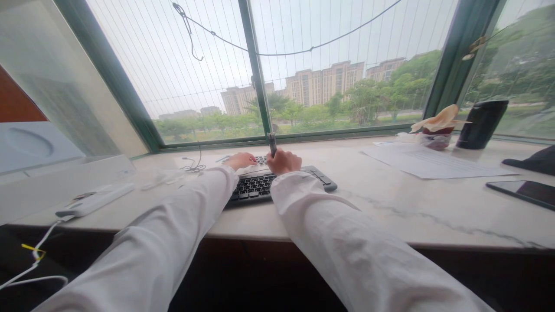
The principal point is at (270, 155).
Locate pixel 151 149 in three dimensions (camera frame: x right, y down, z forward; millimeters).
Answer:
(-966, -65, 1089)

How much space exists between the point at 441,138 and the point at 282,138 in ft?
2.304

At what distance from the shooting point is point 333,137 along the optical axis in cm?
85.2

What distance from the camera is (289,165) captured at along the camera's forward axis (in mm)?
341

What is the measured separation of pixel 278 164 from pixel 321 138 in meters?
0.628

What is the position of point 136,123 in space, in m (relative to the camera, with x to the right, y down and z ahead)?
(-0.970, -0.303, 0.973)

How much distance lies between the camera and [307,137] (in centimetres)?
88.8

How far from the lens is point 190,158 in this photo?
2.740 feet

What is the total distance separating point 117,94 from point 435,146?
5.707 ft

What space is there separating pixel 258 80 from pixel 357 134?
69.8 centimetres

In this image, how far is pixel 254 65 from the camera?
70.2cm

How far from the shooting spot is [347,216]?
0.181 meters

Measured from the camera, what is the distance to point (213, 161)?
2.307 ft

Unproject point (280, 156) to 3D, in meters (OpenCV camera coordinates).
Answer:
(0.026, 0.005, 0.354)

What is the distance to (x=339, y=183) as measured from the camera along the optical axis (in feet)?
1.132

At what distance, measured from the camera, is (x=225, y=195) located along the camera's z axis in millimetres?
288
